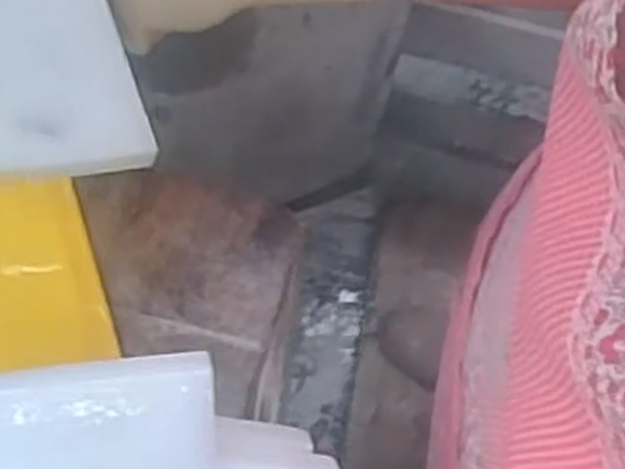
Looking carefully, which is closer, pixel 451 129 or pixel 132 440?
pixel 132 440

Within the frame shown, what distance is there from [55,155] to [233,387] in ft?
0.533

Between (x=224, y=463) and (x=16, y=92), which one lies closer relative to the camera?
(x=224, y=463)

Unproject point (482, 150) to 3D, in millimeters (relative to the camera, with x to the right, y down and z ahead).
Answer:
(204, -101, 1225)

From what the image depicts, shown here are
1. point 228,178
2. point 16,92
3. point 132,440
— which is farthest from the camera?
point 228,178

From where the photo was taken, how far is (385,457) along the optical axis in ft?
3.809

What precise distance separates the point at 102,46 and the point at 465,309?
175 millimetres

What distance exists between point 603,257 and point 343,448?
0.962 meters

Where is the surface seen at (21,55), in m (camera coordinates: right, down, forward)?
(-0.088, -0.054, 0.310)

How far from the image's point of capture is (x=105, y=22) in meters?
0.327

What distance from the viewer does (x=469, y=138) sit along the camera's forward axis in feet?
3.981

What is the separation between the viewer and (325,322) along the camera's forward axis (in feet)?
4.109

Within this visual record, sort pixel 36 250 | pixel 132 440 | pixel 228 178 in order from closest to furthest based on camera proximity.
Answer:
pixel 132 440
pixel 36 250
pixel 228 178

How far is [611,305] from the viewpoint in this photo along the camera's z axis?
0.228 m

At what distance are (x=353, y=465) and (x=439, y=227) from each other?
1.032ft

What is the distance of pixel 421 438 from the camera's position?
3.905 ft

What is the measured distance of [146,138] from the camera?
12.13 inches

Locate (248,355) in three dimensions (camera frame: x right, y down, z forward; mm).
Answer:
(-27, 52, 431)

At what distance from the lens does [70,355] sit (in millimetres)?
422

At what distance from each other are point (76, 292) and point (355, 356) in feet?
2.685

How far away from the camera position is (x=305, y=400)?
1.208 metres

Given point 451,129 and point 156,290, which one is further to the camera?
point 451,129

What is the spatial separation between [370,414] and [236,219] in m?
0.782
